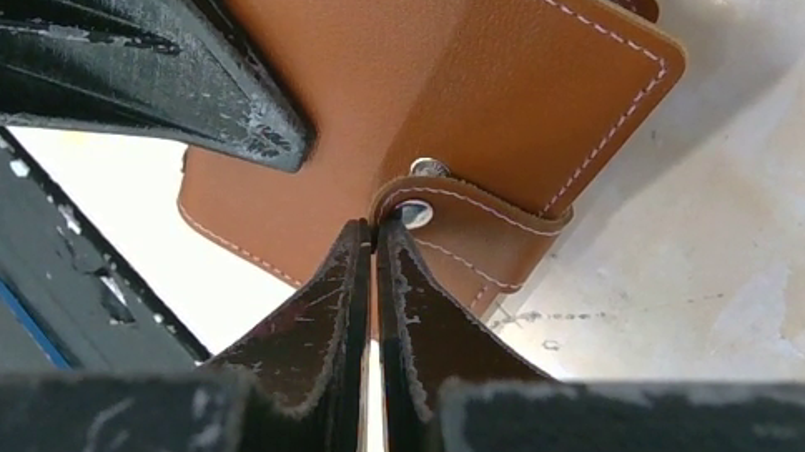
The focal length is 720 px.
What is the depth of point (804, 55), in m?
0.122
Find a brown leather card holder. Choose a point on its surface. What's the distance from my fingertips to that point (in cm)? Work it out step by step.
Where the fingertips would meet: at (377, 235), depth: about 14.9 cm
Brown leather card holder: at (471, 55), depth: about 12.5 cm
Ahead = object depth - fingertip depth = 12.5 - 14.9 = -2.4 cm
Right of the fingertips: about 1.7 cm
Down from the fingertips: about -3.4 cm
Distance = sqrt(ahead^2 + right^2 + down^2) = sqrt((-2.4)^2 + 1.7^2 + (-3.4)^2) = 4.5 cm
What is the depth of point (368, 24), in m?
0.129
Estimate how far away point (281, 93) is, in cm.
14.5
